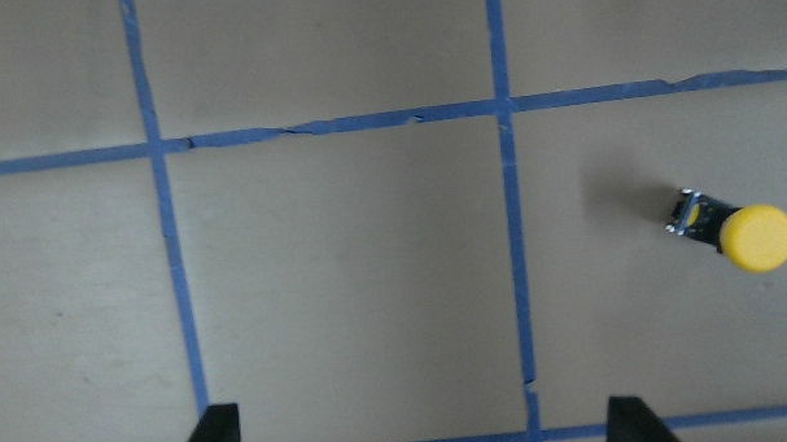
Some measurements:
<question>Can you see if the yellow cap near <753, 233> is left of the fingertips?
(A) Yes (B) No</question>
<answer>B</answer>
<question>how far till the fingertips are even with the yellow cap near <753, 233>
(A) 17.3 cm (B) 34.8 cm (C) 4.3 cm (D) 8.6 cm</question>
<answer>A</answer>
